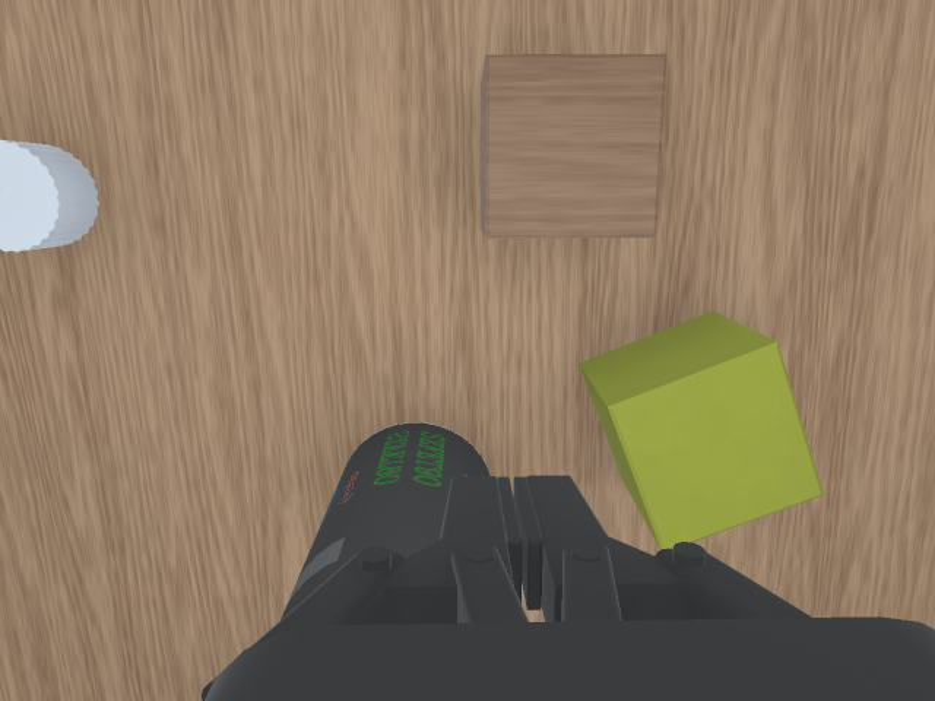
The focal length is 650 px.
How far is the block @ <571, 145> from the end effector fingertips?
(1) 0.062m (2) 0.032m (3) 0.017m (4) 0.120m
(4)
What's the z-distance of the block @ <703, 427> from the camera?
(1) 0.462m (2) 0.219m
(2)
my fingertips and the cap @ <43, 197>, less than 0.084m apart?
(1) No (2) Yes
(1)
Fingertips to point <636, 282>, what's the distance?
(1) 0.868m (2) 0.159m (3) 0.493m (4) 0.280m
(2)
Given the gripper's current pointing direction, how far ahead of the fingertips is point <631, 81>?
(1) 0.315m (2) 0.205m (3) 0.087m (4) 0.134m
(3)
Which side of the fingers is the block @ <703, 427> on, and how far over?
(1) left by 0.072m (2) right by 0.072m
(2)
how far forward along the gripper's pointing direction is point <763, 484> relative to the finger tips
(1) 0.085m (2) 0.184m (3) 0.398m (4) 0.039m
(1)
